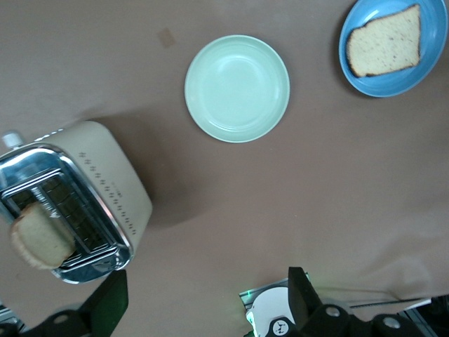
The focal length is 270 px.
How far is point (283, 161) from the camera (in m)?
0.600
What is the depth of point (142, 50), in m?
0.506
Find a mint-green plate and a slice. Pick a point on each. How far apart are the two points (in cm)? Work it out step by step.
Mint-green plate: at (237, 83), depth ≈ 52.7 cm
Slice: at (381, 47), depth ≈ 50.2 cm
Offset in the image plane ≈ 27.4 cm
Depth offset = 52.7 − 50.2 = 2.5 cm
Distance = √(offset in the image plane² + depth offset²) = √(27.4² + 2.5²) = 27.5 cm
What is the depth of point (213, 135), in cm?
54.8
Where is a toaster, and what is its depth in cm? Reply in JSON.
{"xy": [75, 171], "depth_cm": 39.9}
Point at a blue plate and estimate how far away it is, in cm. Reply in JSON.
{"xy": [389, 84], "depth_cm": 53.4}
